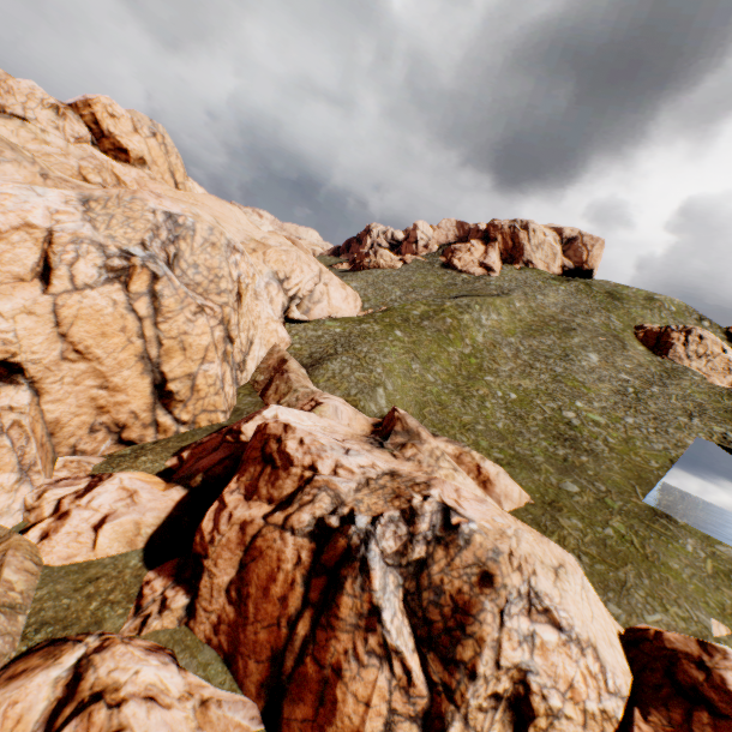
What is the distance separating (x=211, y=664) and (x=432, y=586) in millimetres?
8180

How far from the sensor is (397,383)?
37.1m

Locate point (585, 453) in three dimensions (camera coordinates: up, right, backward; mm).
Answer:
(-7508, 18952, -33238)

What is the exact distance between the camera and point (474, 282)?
258 feet

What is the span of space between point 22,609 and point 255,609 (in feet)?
27.7

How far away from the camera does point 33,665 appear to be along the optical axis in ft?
39.3

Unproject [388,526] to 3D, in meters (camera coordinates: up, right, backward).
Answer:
(-5.98, 0.84, -14.43)

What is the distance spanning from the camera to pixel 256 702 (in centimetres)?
1265

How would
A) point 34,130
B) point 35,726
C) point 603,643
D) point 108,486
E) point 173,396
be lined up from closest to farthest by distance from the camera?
point 35,726, point 603,643, point 108,486, point 173,396, point 34,130

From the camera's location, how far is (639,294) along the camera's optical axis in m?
78.4

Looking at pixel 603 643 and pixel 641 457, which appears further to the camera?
pixel 641 457

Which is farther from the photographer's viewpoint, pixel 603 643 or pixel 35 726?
pixel 603 643

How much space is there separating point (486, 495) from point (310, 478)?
1421cm

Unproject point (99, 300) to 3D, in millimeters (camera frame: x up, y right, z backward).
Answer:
(3549, -14445, -20799)

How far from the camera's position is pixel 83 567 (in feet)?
53.8

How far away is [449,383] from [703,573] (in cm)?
2415

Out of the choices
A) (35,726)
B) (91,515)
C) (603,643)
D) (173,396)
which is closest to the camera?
(35,726)

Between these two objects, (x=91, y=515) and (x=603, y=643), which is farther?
(x=91, y=515)

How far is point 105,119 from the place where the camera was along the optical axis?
38615 millimetres

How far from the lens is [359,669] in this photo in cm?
1188

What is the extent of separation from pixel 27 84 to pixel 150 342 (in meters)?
32.0

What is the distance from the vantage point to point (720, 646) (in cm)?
1287

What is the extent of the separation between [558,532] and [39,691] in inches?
964
